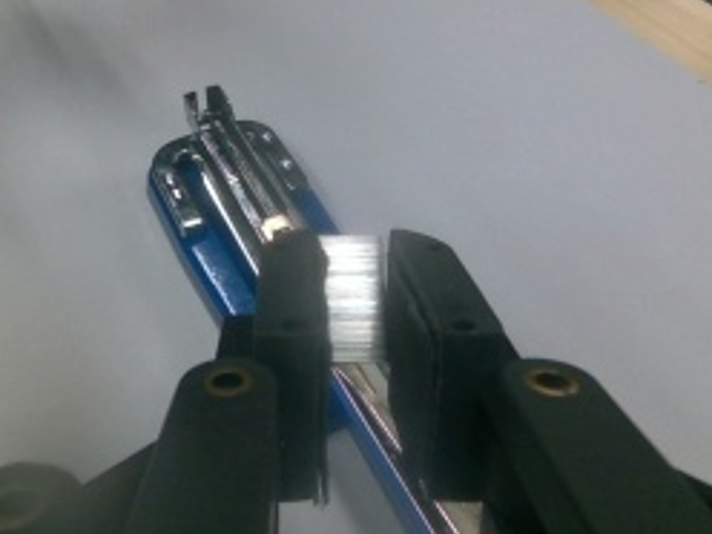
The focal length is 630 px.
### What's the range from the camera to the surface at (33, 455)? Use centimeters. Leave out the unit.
18.5

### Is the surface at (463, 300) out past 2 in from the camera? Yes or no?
Yes

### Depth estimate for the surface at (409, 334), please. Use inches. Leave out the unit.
3.3

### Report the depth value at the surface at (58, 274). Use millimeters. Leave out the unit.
224

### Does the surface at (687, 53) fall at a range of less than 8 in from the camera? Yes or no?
No

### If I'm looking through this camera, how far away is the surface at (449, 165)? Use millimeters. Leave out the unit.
275

